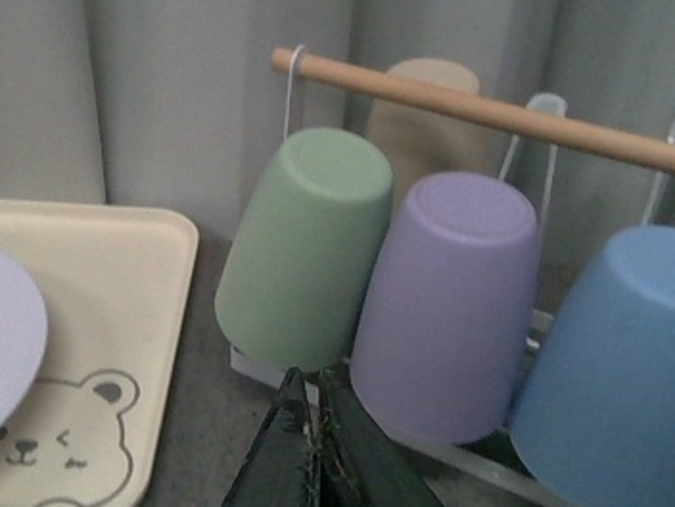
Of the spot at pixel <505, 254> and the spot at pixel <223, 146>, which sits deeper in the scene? The spot at pixel <223, 146>.
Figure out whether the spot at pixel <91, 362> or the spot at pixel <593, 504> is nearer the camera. The spot at pixel <593, 504>.
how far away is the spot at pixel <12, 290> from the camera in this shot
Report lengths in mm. 438 millimetres.
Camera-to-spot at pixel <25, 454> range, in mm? 386 millimetres.
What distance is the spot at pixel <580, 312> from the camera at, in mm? 313 millimetres.
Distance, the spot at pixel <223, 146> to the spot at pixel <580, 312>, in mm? 281 millimetres.
